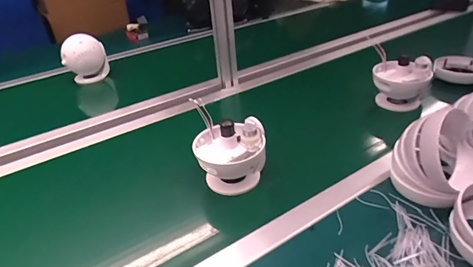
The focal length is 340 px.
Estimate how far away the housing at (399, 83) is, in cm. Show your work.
Opposite edges: (372, 75), (433, 75)
Physical size ≈ 14.1 cm
Apparent size = 433 − 372 = 61 px
Distance = focal length × physical size / apparent size = 340 × 14.1 / 61 = 78.6 cm
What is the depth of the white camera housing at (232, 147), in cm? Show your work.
Opposite edges: (189, 98), (254, 187)
Physical size ≈ 18.3 cm
Apparent size = √((254 − 189)² + (187 − 98)²) = 110 px
Distance = focal length × physical size / apparent size = 340 × 18.3 / 110 = 56.6 cm
